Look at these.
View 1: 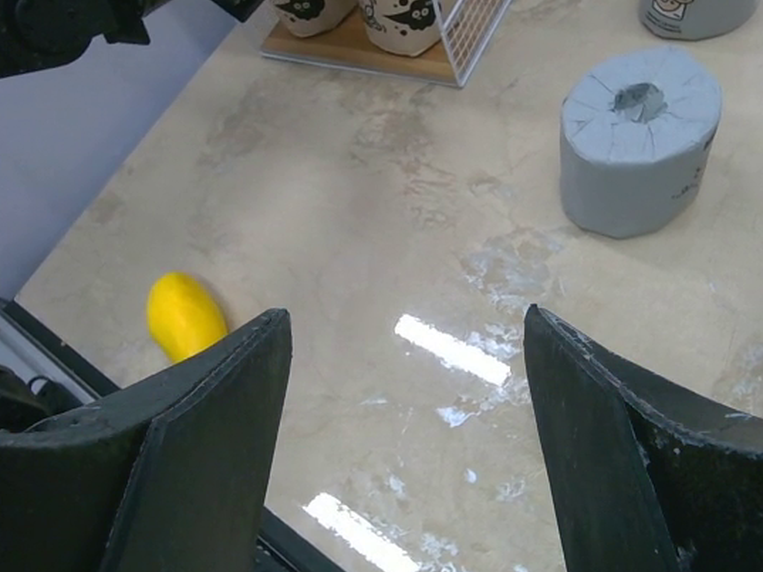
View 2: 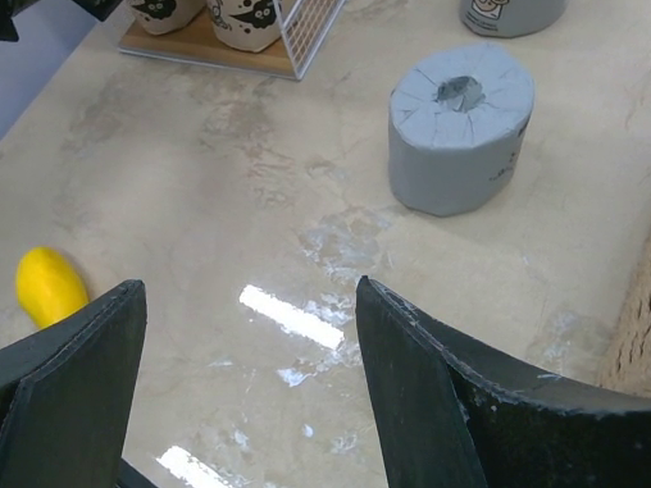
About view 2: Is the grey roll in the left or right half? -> right
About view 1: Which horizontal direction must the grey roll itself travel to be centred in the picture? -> left
